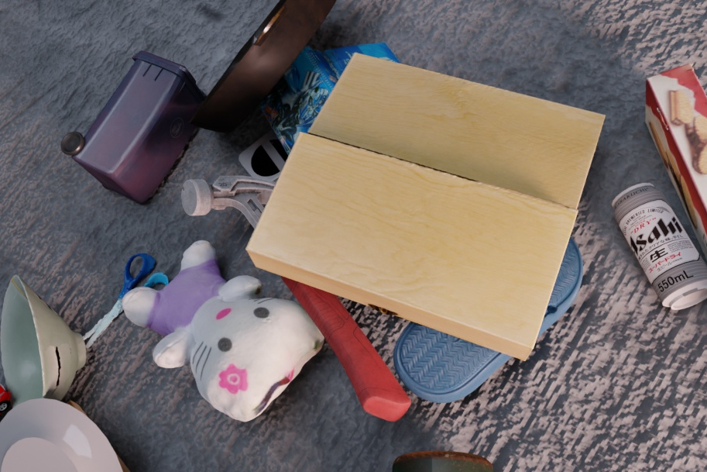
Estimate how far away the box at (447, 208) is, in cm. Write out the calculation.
Edges: (291, 149), (568, 242)
Actual span across the line of sight: about 25.9 cm
Span in pixels = sqrt((568 - 291)^2 + (242 - 149)^2) = 292 px
Focal length: about 710 px
Distance = focal length * actual span / span in pixels = 710 * 25.9 / 292 = 63.0 cm
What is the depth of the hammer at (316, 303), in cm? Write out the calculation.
Edges: (190, 179), (404, 414)
Actual span across the line of sight: about 29.8 cm
Span in pixels = sqrt((404 - 190)^2 + (414 - 179)^2) = 318 px
Distance = focal length * actual span / span in pixels = 710 * 29.8 / 318 = 66.5 cm
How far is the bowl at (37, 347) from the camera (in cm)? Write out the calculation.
Edges: (16, 275), (32, 399)
Actual span across the line of sight: about 13.7 cm
Span in pixels = sqrt((32 - 16)^2 + (399 - 275)^2) = 125 px
Distance = focal length * actual span / span in pixels = 710 * 13.7 / 125 = 77.8 cm
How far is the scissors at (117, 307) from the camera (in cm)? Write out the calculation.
Edges: (82, 338), (163, 272)
Actual span across the line of sight: about 12.0 cm
Span in pixels = sqrt((163 - 82)^2 + (338 - 272)^2) = 104 px
Distance = focal length * actual span / span in pixels = 710 * 12.0 / 104 = 81.9 cm
